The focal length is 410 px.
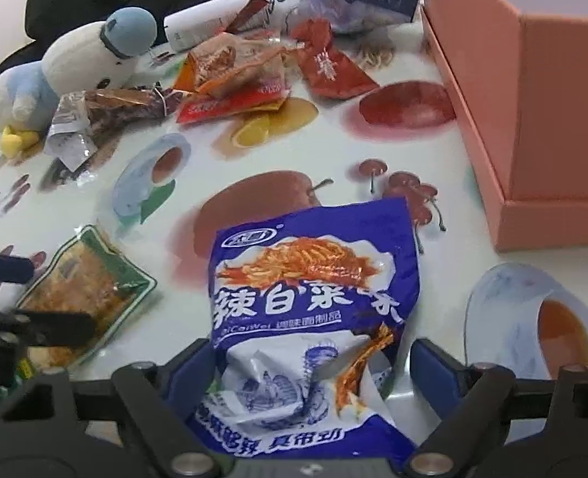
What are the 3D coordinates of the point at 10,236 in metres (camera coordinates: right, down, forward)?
(-0.268, -0.004, 0.319)

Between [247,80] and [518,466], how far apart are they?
37.1 cm

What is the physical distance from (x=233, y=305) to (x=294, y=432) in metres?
0.06

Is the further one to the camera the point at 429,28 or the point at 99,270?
the point at 429,28

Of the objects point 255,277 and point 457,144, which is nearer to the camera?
point 255,277

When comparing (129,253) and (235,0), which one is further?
(235,0)

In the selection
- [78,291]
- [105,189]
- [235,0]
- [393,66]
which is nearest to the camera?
[78,291]

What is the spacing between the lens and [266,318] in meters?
0.15

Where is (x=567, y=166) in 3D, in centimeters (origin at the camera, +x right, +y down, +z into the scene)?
(11.6, -3.2, 14.4)

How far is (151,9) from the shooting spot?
22.29 inches

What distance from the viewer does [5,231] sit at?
0.33 metres

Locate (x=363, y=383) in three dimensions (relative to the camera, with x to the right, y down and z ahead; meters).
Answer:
(0.022, 0.045, 0.122)

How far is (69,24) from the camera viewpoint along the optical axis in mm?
574

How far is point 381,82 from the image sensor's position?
1.120 ft

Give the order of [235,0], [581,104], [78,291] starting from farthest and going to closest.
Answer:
[235,0] > [78,291] > [581,104]

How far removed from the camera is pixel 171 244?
0.822ft

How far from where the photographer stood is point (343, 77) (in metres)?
0.34

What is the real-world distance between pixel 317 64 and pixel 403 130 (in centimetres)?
11.4

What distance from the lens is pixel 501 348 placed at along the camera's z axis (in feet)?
0.51

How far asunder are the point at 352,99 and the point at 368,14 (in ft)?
0.38

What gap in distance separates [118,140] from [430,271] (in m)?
0.34

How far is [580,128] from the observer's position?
130 mm

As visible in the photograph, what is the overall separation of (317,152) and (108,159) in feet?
0.70
